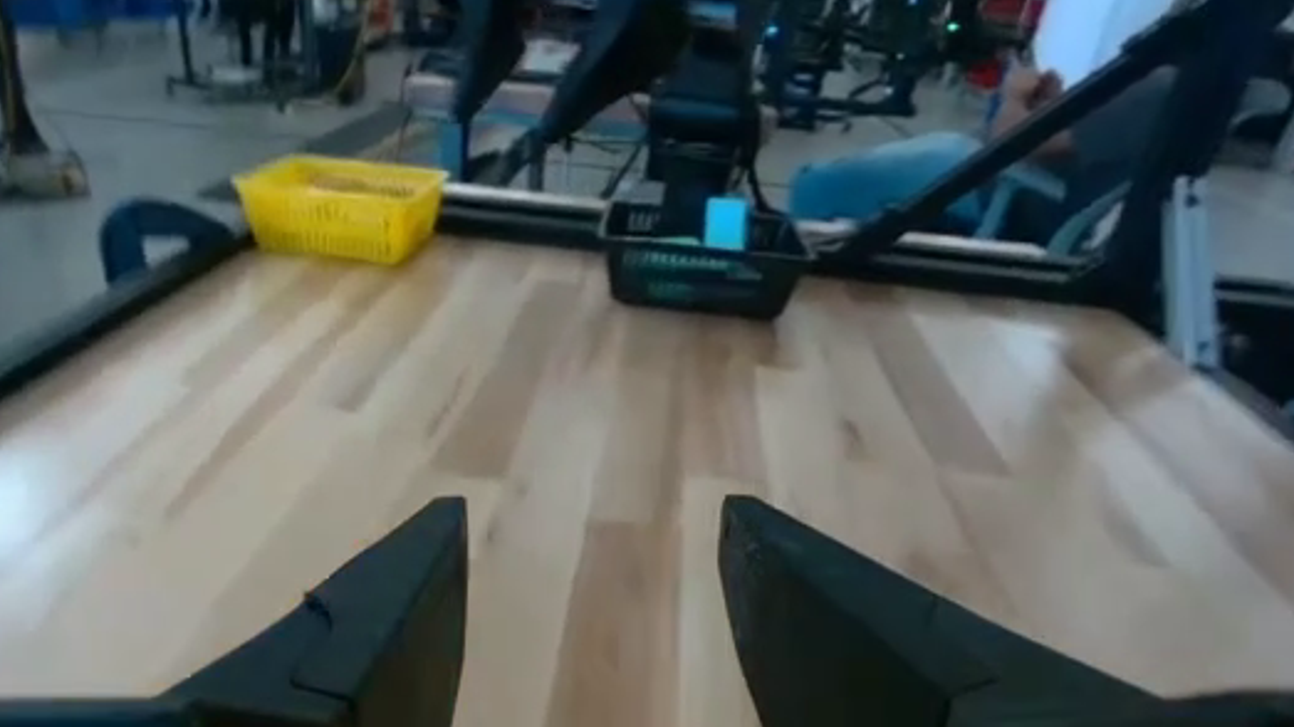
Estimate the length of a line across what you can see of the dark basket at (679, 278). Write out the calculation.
True size ≈ 13.9 cm
Opposite edges: (607, 253), (802, 270)
Size in the image = √((802 − 607)² + (270 − 253)²) = 196 px
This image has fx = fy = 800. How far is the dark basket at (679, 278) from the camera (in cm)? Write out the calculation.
Distance = focal length × true size ÷ size in the image = 800 × 13.9 ÷ 196 = 56.7 cm
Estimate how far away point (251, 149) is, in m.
4.170
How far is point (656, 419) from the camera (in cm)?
45.4
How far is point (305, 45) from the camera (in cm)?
482.4
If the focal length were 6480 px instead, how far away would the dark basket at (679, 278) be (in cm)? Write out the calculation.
Distance = focal length × true size ÷ size in the image = 6480 × 13.9 ÷ 196 = 459.6 cm
